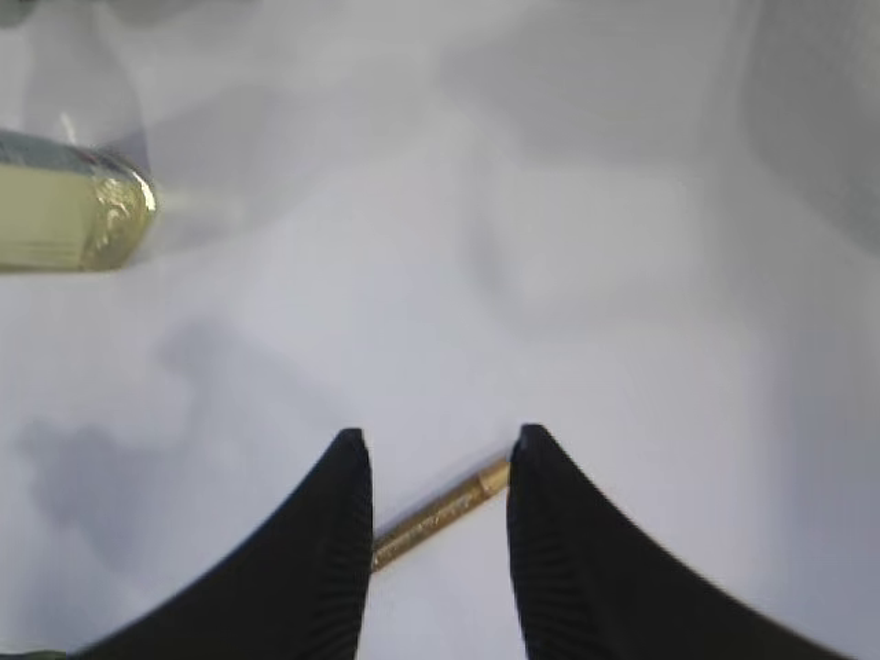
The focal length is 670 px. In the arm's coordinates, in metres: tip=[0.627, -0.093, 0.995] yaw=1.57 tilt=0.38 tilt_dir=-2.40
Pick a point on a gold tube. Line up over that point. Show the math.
Gold tube: pixel (481, 487)
Going straight down, the gripper lands at: (540, 295)
Offset right in the image ≈ -0.024 m
Offset up in the image ≈ -0.090 m
Image right, in the arm's axes = (cos(yaw), sin(yaw)) = (cos(1.57), sin(1.57)) = (0.001, 1.000)
Image up, in the arm's axes = (-sin(yaw), cos(yaw)) = (-1.000, 0.001)
Move = offset right * image right + offset up * image up = -0.024 * (0.001, 1.000) + (-0.090) * (-1.000, 0.001) = (0.090, -0.024) m
Target = tip + move = (0.627, -0.093) + (0.090, -0.024) = (0.717, -0.117) m
Length of the move = sqrt(0.090^2 + (-0.024)^2) = 0.093 m
Lined up before the move (within 0.02 m)? 0.093 >= 0.02, so no
